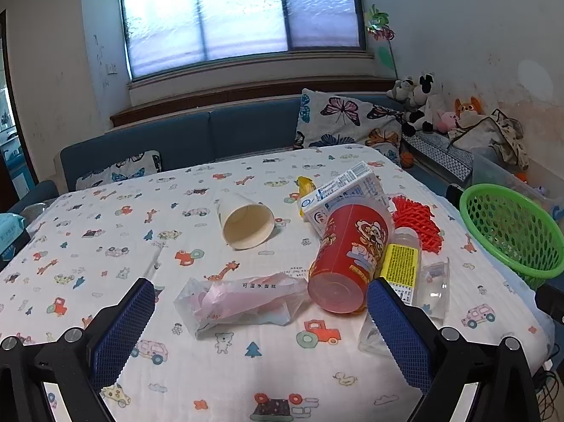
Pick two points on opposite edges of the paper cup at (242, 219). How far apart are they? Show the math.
Real size ≈ 7.5 cm
Endpoints: (220, 224), (272, 213)
Size in pixels = √((272 - 220)² + (224 - 213)²) = 53 px
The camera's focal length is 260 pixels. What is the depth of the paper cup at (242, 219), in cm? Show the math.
Depth = focal length · real size / size in pixels = 260 · 7.5 / 53 = 36.8 cm
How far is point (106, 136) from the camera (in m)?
1.366
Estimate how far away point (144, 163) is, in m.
1.330
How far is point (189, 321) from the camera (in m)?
0.259
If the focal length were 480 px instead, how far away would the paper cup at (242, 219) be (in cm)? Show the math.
Depth = focal length · real size / size in pixels = 480 · 7.5 / 53 = 67.9 cm
